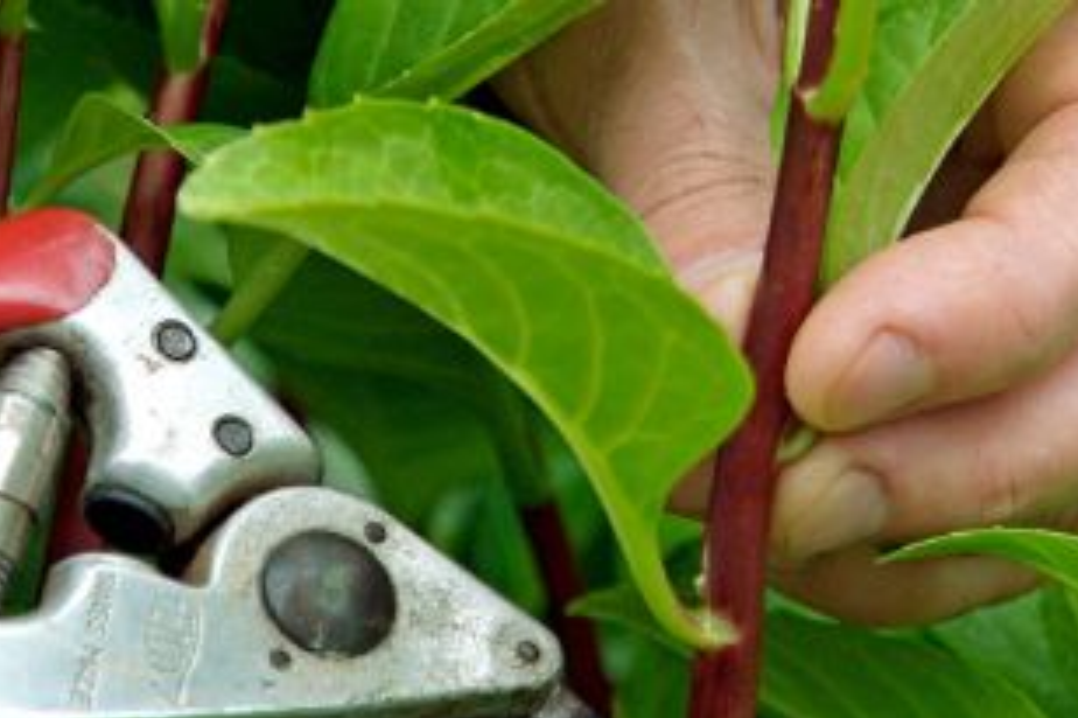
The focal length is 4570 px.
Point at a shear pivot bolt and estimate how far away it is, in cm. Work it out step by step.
Position in the image: (327, 593)
Opposite edges: (267, 558), (386, 632)
Size in pixels = √((386 - 267)² + (632 - 558)²) = 140 px
True size ≈ 1.5 cm
Depth = focal length × true size / size in pixels = 4570 × 1.5 / 140 = 49.0 cm
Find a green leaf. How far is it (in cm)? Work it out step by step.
Position in the image: (512, 285)
Opposite edges: (288, 124), (708, 446)
Size in pixels = √((708 - 288)² + (446 - 124)²) = 529 px
True size ≈ 4.9 cm
Depth = focal length × true size / size in pixels = 4570 × 4.9 / 529 = 42.3 cm
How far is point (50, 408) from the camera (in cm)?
47.5
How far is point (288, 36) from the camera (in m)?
0.577
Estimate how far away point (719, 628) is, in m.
0.469
